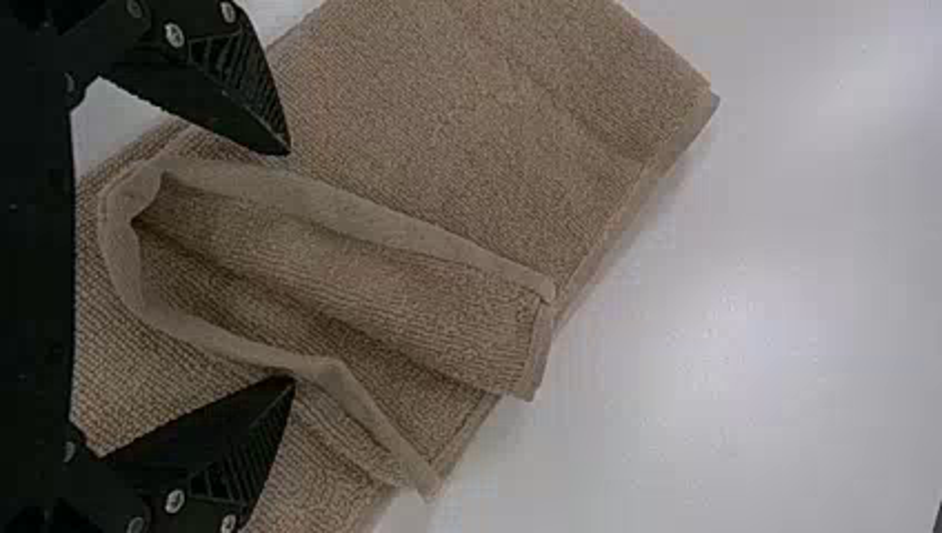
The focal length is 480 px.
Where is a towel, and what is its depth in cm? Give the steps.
Pixel: (372, 265)
Opposite edges: (206, 132), (549, 349)
Span in pixels = sqrt((549 - 206)^2 + (349 - 132)^2) = 406 px
Actual span: about 16.8 cm
Depth = focal length * actual span / span in pixels = 480 * 16.8 / 406 = 19.9 cm
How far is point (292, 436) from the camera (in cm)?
18.5
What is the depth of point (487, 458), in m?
0.205
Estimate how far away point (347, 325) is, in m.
0.195
